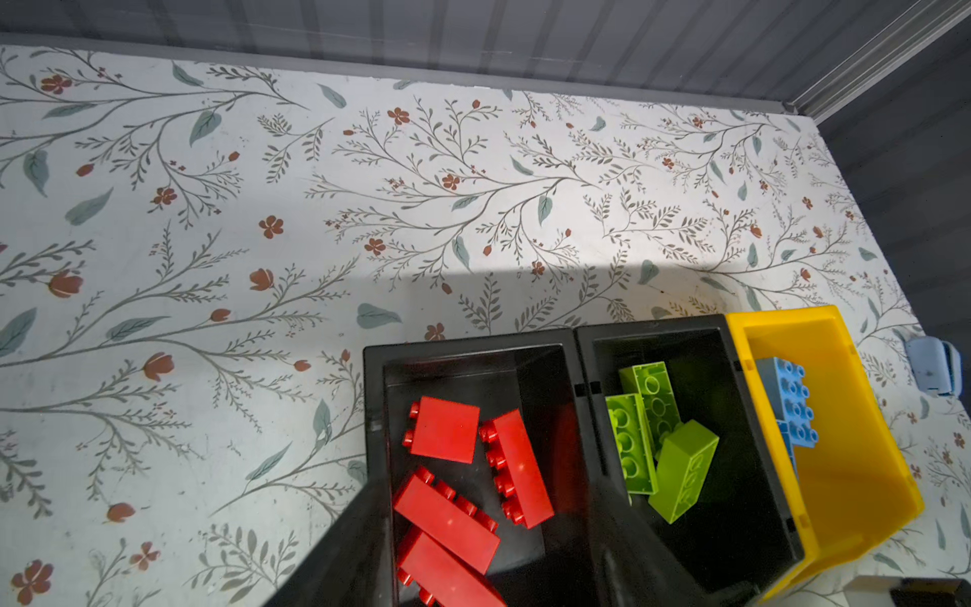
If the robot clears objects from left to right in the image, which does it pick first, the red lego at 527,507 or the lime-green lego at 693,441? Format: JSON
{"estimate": "the red lego"}

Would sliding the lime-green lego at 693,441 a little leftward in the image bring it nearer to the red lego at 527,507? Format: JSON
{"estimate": "yes"}

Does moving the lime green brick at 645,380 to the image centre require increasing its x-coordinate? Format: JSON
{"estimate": "no"}

